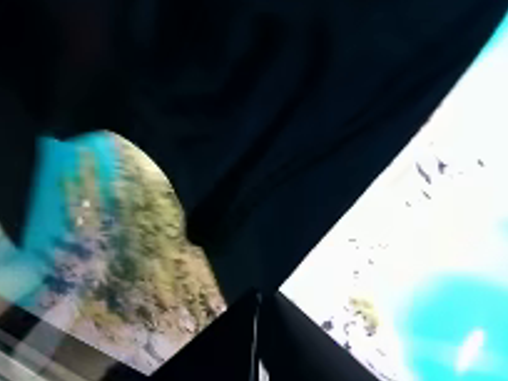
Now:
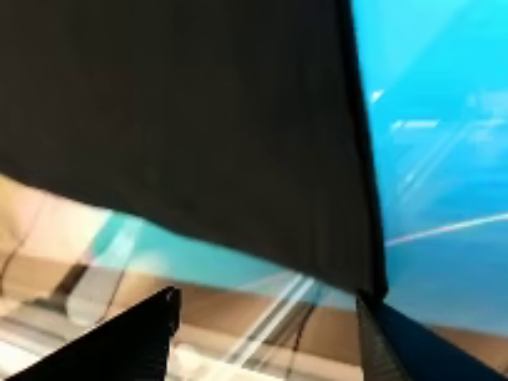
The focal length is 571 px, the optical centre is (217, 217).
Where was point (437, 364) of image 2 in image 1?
on the gripper
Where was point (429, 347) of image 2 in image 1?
on the gripper
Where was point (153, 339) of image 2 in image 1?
on the gripper
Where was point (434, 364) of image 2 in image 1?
on the gripper
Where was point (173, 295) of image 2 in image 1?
on the gripper
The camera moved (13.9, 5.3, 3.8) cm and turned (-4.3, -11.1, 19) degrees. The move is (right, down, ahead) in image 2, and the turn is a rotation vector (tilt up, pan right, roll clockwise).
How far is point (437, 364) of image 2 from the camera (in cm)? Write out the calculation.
Match in image 1: it moves with the camera, so can't triangulate
Estimated depth: about 11.6 cm
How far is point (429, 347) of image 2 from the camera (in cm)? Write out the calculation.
Match in image 1: it moves with the camera, so can't triangulate
Estimated depth: about 12.4 cm
